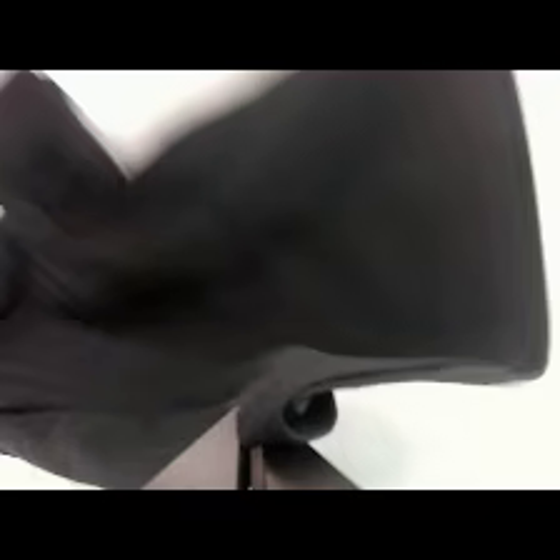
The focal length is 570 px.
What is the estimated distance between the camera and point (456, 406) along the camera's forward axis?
0.340m

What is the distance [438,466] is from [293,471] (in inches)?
9.59

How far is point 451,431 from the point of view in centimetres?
34.5

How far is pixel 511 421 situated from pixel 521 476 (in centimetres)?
3.2

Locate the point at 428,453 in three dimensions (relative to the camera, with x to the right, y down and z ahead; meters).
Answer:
(0.115, 0.088, 0.354)

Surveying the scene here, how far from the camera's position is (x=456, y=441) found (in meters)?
0.344

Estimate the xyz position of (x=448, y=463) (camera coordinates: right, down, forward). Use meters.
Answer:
(0.125, 0.093, 0.349)

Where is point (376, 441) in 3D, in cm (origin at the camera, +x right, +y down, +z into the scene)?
(8.6, 8.4, 37.1)

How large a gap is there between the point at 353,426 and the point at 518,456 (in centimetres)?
9.8

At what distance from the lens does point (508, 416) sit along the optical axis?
0.326 m

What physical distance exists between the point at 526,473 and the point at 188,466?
0.258 m

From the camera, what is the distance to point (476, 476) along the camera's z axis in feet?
1.118

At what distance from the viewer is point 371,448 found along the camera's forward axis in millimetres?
373

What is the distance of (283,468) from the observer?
0.470ft

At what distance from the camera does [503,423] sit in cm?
32.8

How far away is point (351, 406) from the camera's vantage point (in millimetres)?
377
